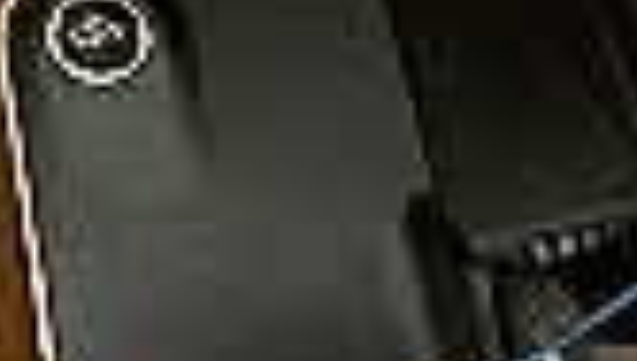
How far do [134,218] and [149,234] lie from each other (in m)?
0.012

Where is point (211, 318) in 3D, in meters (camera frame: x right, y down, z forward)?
(-0.057, 0.076, 0.400)

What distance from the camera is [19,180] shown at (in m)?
0.404

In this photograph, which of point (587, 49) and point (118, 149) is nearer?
point (118, 149)

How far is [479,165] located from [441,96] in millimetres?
55

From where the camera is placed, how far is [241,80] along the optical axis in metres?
0.426

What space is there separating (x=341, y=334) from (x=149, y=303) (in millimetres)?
105

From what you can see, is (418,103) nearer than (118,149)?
No

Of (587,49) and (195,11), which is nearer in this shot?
(195,11)

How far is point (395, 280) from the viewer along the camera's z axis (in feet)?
1.328

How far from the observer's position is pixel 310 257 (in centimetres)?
40.8

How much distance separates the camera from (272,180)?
41.6 centimetres

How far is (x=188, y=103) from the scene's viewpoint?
41.9 centimetres

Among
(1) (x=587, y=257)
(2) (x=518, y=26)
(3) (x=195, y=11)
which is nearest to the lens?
(1) (x=587, y=257)

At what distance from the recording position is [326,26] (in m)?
0.439

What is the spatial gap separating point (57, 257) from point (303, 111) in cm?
15.4

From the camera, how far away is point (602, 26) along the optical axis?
1.655 ft

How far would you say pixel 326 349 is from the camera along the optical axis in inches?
15.66

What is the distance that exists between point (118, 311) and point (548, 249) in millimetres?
263

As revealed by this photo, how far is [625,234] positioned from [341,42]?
0.234 meters

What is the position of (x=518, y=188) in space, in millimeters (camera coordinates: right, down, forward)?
(134, 5, 456)

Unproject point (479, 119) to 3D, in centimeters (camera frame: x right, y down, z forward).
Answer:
(11.1, -4.2, 46.8)

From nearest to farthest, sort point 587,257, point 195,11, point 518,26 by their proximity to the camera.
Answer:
point 587,257
point 195,11
point 518,26
